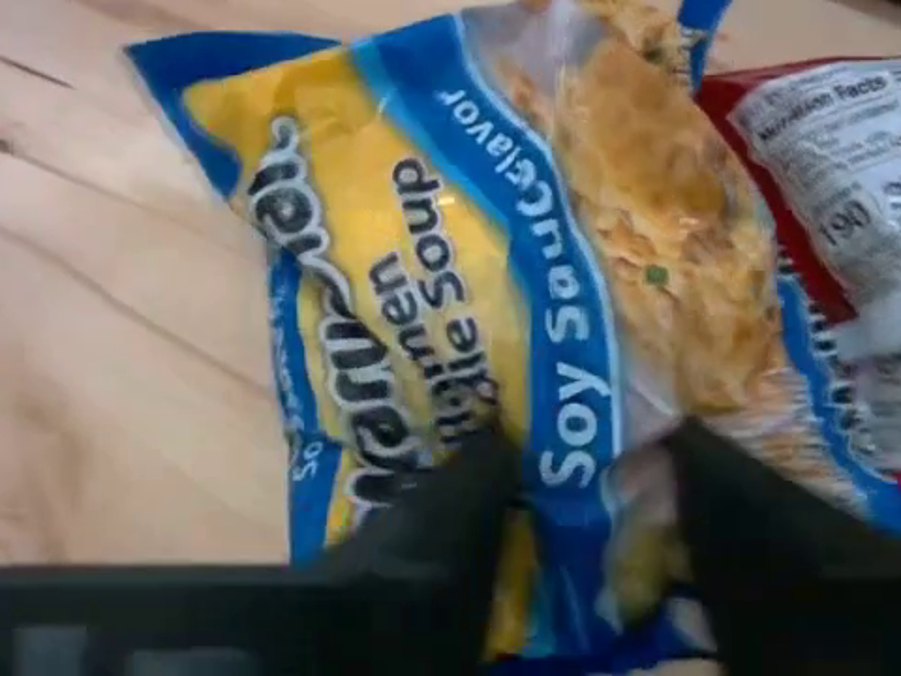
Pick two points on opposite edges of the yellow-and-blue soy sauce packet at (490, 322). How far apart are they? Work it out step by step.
Real size ≈ 9.2 cm
Edges: (278, 392), (770, 232)
Size in pixels = √((770 − 278)² + (392 − 232)²) = 517 px
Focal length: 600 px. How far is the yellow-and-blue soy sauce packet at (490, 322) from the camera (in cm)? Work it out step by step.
Distance from the camera = focal length × real size ÷ size in pixels = 600 × 9.2 ÷ 517 = 10.7 cm
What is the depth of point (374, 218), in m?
0.10
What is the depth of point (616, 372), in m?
0.09
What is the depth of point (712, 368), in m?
0.10
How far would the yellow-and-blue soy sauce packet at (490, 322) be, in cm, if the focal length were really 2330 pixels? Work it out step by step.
Distance from the camera = focal length × real size ÷ size in pixels = 2330 × 9.2 ÷ 517 = 41.5 cm
